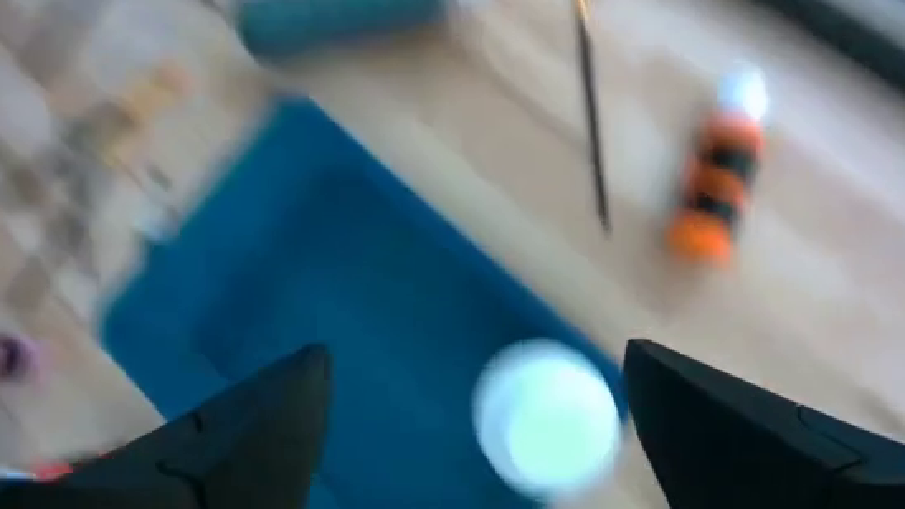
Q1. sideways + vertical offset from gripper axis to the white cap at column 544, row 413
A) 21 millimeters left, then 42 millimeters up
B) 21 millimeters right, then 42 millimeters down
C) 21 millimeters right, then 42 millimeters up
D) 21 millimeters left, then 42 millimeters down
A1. B

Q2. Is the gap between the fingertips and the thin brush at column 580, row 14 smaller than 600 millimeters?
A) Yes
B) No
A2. A

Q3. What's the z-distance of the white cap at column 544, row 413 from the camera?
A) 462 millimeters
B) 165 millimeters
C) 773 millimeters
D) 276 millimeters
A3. B

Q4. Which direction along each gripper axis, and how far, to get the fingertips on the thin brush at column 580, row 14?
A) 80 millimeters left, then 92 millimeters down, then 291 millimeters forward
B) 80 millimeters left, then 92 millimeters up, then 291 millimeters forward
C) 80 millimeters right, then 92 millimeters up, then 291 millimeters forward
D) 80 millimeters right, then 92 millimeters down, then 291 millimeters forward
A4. C

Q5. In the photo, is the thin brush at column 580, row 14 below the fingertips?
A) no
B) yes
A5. A

